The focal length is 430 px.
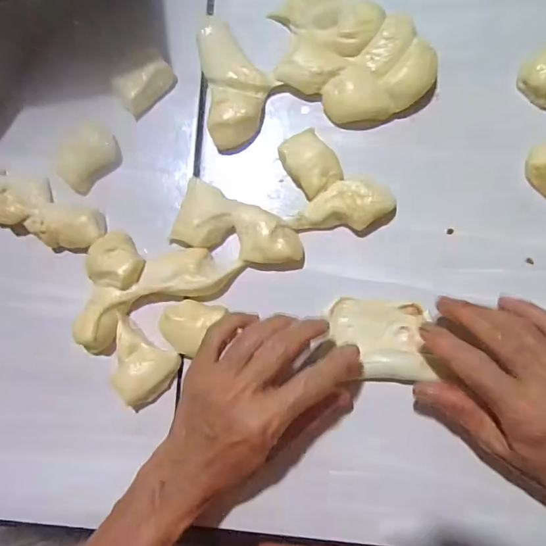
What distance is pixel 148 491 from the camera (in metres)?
0.286

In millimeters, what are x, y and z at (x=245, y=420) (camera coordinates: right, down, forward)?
(-17, 90, 263)

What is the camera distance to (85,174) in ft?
1.193

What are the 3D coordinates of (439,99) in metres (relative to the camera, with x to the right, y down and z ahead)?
(0.181, -0.188, 0.469)

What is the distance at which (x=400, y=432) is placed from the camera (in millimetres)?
371

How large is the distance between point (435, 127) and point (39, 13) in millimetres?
391

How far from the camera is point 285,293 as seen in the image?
53.6 cm

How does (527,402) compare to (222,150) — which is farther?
(222,150)

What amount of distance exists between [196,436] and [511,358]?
0.203 metres

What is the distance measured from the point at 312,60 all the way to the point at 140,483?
34.0 centimetres

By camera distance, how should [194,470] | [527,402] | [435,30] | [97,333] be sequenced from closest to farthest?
1. [527,402]
2. [194,470]
3. [97,333]
4. [435,30]

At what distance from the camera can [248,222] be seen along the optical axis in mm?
339

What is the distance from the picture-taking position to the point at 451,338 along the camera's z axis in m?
0.278

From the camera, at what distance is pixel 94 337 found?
333 millimetres

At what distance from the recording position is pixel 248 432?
26.2 centimetres

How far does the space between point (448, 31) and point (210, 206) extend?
0.319 metres

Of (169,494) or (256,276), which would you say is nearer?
(169,494)

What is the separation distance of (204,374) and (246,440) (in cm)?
5.1

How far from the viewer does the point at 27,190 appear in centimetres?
36.5

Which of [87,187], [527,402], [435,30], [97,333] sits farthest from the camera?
[435,30]

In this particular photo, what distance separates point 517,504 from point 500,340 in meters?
0.159

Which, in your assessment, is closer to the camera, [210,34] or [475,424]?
[475,424]

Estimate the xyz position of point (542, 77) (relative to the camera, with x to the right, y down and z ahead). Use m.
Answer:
(0.207, -0.150, 0.332)
